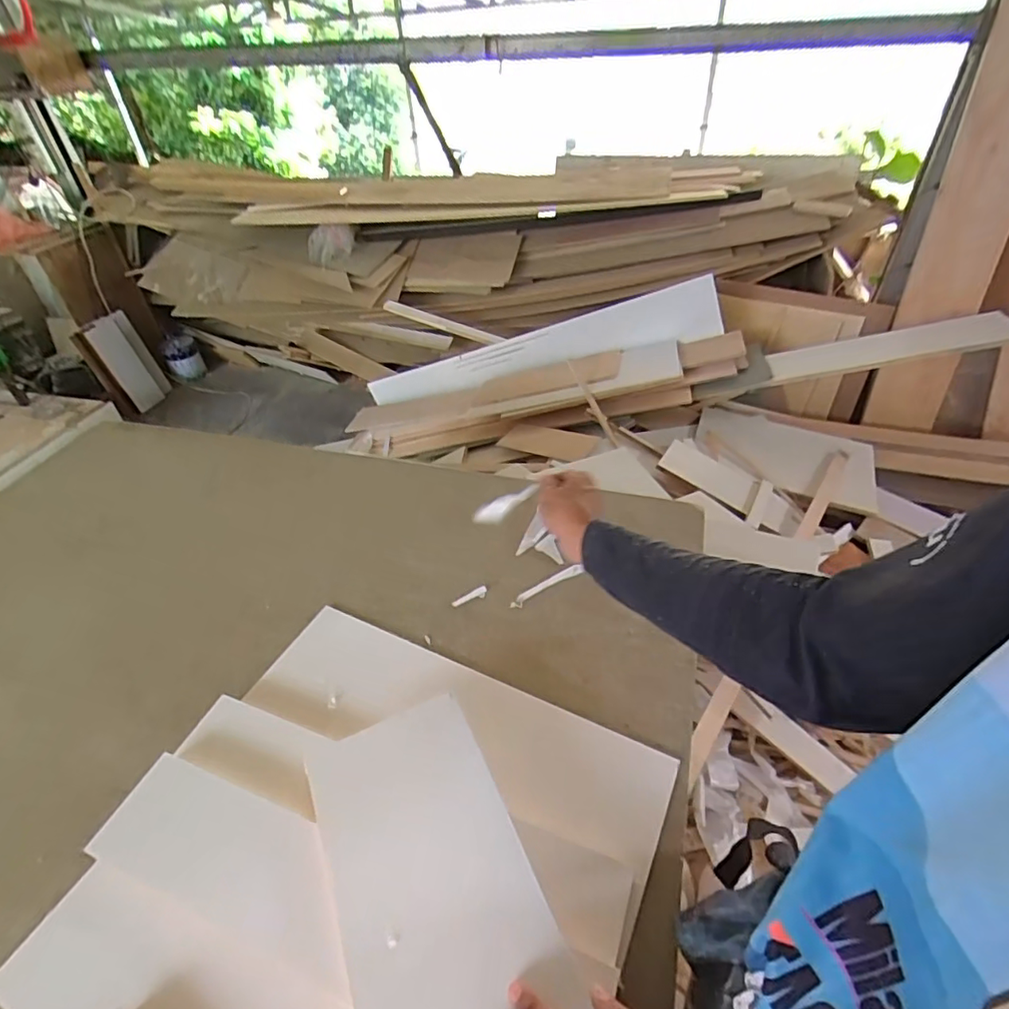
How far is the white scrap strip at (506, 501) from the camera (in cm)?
66.5
